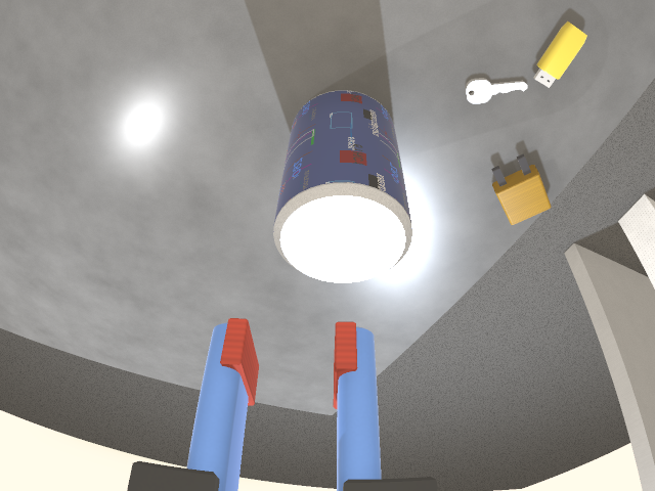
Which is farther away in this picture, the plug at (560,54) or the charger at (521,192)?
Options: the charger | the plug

the charger

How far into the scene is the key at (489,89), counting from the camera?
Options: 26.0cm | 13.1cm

26.0cm

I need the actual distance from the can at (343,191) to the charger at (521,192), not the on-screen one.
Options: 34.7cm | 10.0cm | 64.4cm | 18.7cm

18.7cm

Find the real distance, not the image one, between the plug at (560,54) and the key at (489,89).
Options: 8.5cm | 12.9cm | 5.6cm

5.6cm

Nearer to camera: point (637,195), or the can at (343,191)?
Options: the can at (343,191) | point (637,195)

the can at (343,191)

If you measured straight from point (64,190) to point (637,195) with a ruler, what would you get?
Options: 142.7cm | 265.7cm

142.7cm

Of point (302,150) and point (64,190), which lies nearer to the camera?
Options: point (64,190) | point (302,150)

point (302,150)

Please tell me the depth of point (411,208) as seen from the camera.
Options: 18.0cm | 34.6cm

34.6cm

